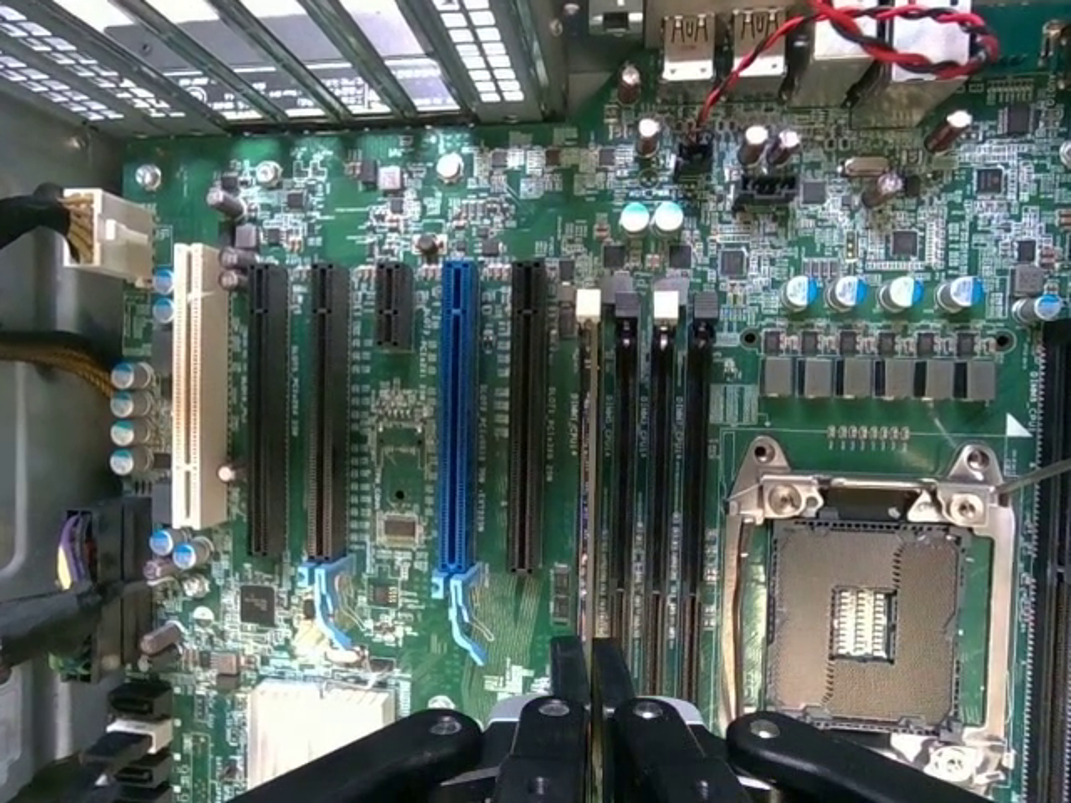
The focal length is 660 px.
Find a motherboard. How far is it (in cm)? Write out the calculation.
Position in the image: (519, 385)
Endpoints: (154, 405), (1041, 405)
Size in the image = 1041 − 154 = 887 px
True size ≈ 26.3 cm
Distance = focal length × true size / size in the image = 660 × 26.3 / 887 = 19.6 cm
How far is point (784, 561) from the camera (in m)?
0.19
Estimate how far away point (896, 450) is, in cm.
18.2
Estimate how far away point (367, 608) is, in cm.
20.6
